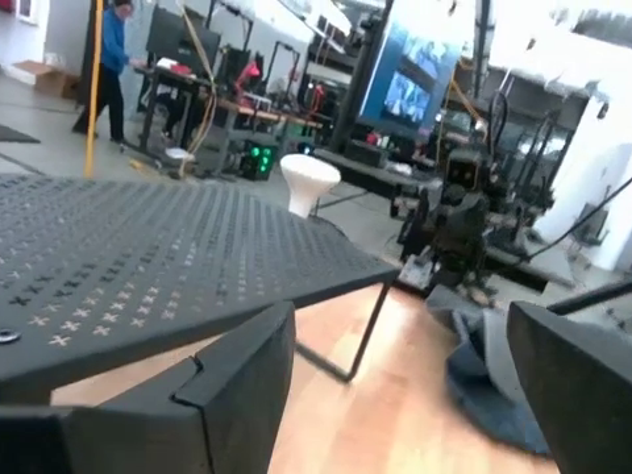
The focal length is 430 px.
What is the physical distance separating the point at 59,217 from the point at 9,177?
71mm

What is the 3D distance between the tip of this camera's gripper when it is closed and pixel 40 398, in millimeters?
137

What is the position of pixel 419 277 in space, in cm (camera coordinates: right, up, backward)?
(19.7, -7.6, -79.2)

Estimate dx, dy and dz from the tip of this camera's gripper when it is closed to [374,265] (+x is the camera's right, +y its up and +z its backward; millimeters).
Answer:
(33, -6, -283)

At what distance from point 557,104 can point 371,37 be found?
15.039ft

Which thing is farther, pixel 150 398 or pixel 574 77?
pixel 574 77

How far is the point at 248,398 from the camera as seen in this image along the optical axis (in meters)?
0.076

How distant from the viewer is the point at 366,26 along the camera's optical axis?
1.171 m

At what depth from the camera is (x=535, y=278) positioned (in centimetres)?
101.2

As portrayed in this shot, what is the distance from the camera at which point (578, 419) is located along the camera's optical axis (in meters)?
0.072

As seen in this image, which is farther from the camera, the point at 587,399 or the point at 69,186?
the point at 69,186

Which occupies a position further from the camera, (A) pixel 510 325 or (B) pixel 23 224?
(B) pixel 23 224

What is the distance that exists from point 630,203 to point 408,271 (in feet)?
16.900

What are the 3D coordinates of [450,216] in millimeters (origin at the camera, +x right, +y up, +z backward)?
(176, 27, -541)

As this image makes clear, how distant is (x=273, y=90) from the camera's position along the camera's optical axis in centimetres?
522.8

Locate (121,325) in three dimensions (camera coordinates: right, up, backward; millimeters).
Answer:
(-83, -39, -193)

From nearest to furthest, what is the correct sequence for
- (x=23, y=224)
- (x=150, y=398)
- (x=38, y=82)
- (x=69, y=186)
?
1. (x=150, y=398)
2. (x=23, y=224)
3. (x=69, y=186)
4. (x=38, y=82)

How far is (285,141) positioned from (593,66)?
374.4 centimetres

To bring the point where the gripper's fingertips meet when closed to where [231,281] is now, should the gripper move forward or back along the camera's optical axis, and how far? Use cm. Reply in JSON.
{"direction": "forward", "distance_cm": 16.1}

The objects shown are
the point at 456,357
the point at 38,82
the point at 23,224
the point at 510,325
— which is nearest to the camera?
the point at 510,325

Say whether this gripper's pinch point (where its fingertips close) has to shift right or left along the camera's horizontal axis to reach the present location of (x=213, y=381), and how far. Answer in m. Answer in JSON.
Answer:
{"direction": "left", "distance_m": 0.037}

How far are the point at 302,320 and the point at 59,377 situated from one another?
0.392 meters

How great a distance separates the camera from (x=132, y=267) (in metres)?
0.247

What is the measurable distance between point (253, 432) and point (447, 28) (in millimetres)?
1625

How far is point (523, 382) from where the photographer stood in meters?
0.093

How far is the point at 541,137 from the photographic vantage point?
189.12 inches

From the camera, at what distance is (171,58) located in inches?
174.52
